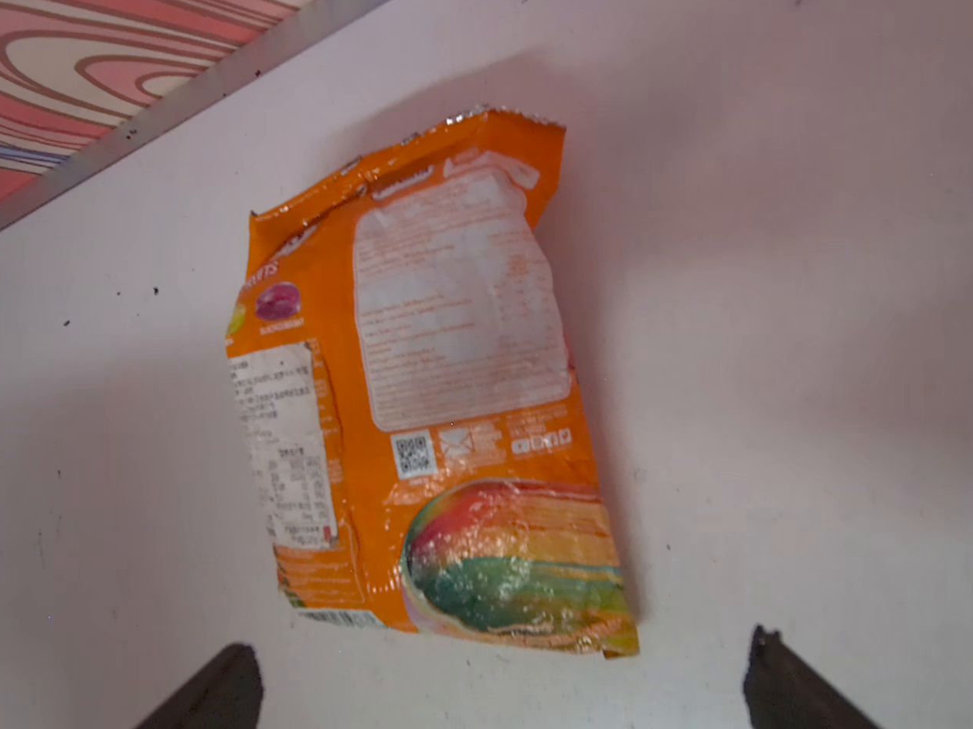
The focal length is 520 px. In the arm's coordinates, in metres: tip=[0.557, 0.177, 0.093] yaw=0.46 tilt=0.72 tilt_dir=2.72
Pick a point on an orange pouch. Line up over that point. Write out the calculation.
Orange pouch: pixel (408, 391)
Going straight down, the gripper lands at: (584, 584)
Offset right in the picture ≈ -0.042 m
Offset up in the picture ≈ 0.049 m
Picture right, in the arm's axes = (cos(yaw), sin(yaw)) = (cos(0.46), sin(0.46)) = (0.896, 0.444)
Picture up, in the arm's axes = (-sin(yaw), cos(yaw)) = (-0.444, 0.896)
Move = offset right × picture right + offset up × picture up = -0.042 × (0.896, 0.444) + 0.049 × (-0.444, 0.896) = (-0.059, 0.025) m
Goal = tip + move = (0.557, 0.177) + (-0.059, 0.025) = (0.498, 0.202) m
Length of the move = √((-0.059)² + 0.025²) = 0.064 m
Already lined up (within 0.02 m)? 0.064 ≥ 0.02, so no
